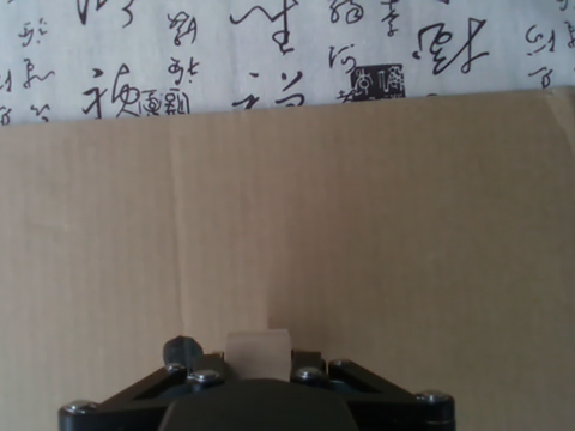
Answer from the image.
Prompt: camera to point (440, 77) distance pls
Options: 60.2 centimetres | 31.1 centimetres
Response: 31.1 centimetres

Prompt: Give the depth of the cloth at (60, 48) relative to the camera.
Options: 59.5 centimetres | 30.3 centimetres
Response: 30.3 centimetres

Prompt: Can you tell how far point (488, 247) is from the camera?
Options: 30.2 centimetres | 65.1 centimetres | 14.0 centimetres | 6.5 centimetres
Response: 30.2 centimetres

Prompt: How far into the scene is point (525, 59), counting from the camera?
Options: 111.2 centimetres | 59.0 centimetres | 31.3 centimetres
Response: 31.3 centimetres

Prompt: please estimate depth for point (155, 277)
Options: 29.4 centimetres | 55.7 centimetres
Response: 29.4 centimetres

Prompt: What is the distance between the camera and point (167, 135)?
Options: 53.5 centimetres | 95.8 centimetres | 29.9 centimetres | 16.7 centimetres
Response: 29.9 centimetres

